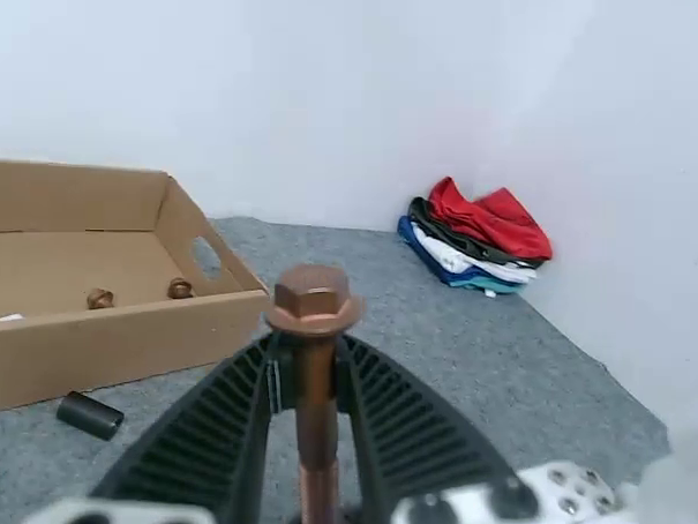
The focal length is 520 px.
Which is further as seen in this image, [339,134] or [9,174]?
[339,134]

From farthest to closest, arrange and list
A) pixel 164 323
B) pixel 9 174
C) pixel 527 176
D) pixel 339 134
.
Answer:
pixel 527 176
pixel 339 134
pixel 9 174
pixel 164 323

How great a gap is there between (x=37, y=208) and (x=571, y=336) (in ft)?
2.188

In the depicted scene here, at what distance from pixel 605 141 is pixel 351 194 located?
34.5 cm

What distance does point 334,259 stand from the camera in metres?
0.642

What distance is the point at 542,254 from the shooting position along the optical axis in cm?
75.0

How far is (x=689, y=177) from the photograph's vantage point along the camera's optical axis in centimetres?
62.1

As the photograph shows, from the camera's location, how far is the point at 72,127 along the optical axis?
471mm

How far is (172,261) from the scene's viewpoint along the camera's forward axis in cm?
49.6

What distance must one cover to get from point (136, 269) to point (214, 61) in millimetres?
214

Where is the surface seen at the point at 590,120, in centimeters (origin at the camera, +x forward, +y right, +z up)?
(71.6, 32.9, 19.3)

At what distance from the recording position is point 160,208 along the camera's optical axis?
0.507 m

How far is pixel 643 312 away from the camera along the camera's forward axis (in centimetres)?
66.6

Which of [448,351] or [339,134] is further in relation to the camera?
[339,134]

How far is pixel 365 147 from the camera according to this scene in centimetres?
67.4

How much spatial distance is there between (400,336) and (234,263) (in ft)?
0.692

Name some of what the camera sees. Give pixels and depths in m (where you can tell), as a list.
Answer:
- cardboard box [113, 337]: 0.322 m
- loose sleeve [90, 414]: 0.311 m
- copper bolt [314, 307]

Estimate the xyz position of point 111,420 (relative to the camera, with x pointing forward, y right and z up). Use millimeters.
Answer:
(312, -142, -95)
